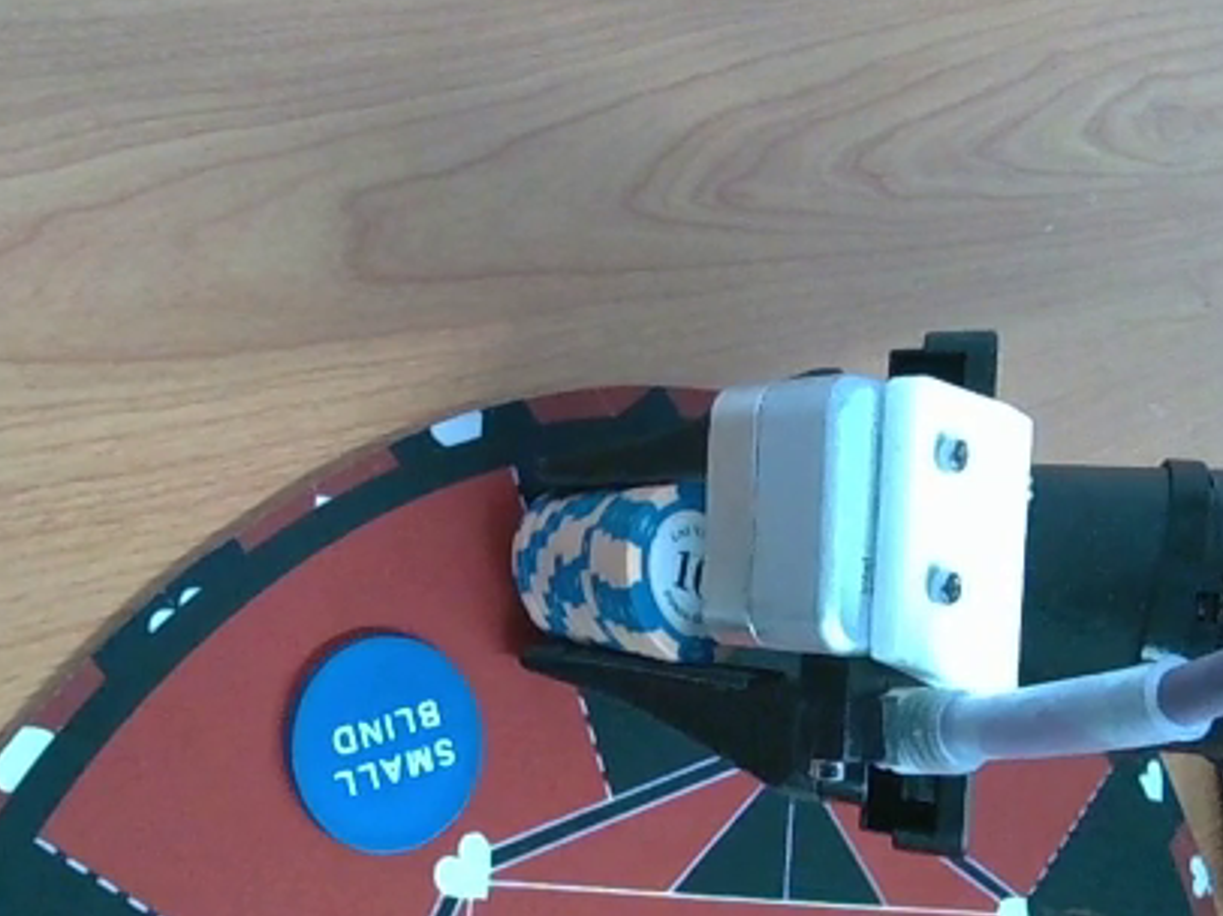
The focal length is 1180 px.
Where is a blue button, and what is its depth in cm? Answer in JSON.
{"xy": [390, 736], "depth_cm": 26.8}
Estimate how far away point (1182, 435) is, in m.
0.46
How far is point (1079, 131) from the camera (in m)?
0.45
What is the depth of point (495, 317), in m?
0.30
